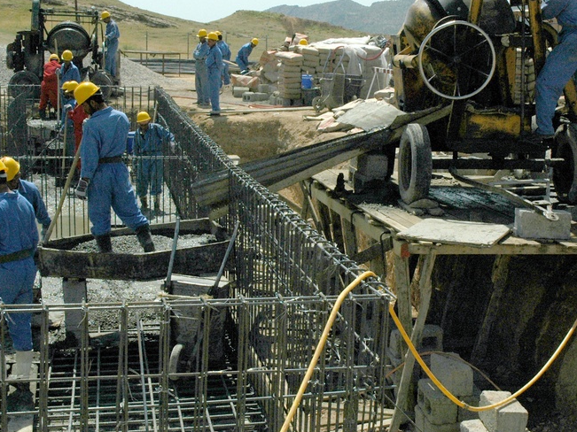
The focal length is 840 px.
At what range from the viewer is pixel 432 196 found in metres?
9.03

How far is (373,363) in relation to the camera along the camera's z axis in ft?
13.8

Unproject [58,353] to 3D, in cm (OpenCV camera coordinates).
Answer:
(-197, 118, 728)

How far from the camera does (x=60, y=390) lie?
21.3 ft

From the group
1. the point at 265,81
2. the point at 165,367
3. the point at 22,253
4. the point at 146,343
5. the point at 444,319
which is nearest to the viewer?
the point at 165,367

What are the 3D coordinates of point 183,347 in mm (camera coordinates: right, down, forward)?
(-821, 1026, 6588)

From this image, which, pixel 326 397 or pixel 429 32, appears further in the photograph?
pixel 429 32

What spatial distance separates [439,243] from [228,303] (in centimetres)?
310

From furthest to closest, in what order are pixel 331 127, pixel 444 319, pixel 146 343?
pixel 331 127, pixel 444 319, pixel 146 343

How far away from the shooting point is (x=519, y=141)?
27.6 feet

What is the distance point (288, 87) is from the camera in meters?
21.9

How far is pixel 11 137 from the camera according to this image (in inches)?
618

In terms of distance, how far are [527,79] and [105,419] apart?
525 cm

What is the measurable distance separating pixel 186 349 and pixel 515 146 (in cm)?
398

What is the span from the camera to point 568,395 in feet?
23.9

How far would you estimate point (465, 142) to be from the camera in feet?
27.6

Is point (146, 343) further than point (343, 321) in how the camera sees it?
Yes

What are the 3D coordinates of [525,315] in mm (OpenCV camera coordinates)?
(2393, 1009, 8435)

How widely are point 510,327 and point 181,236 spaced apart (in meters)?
3.48

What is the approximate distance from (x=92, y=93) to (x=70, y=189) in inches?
196

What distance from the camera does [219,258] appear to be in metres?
7.33

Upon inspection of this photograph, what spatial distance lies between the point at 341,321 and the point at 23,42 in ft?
53.5

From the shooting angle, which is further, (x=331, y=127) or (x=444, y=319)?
(x=331, y=127)
